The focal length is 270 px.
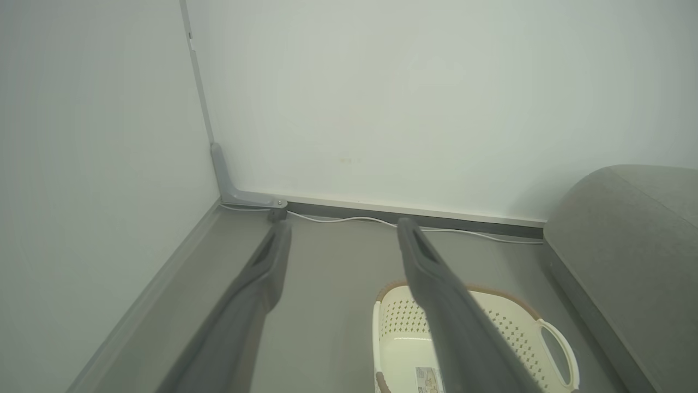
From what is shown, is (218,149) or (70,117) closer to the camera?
(70,117)

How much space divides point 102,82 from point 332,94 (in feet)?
1.44

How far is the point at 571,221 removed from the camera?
0.60 meters

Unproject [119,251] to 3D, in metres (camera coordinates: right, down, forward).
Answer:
(-0.420, 0.115, 0.478)

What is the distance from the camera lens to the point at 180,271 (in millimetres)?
667

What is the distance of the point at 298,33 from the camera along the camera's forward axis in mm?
591

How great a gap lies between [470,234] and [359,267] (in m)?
0.39

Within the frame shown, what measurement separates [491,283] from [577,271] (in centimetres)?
18.5

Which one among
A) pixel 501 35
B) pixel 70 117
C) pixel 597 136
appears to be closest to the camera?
pixel 70 117

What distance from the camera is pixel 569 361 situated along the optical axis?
1.218 ft

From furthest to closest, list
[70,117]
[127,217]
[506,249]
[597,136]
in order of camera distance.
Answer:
[506,249] > [597,136] > [127,217] > [70,117]

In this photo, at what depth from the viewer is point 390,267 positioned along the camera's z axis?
2.334ft

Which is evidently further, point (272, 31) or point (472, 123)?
point (472, 123)

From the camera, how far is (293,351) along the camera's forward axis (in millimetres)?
521

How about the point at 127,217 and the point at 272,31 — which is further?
the point at 272,31

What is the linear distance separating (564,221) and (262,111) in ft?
2.61

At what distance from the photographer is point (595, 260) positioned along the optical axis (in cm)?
52.8

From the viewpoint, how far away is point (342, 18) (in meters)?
0.57

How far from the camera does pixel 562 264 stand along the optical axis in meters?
0.62

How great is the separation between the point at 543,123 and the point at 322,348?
0.73m

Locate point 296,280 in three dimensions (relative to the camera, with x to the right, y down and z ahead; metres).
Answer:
(-0.128, 0.226, 0.660)

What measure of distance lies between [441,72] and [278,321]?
0.67 meters

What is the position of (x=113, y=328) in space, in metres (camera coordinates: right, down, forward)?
(-0.437, 0.259, 0.477)
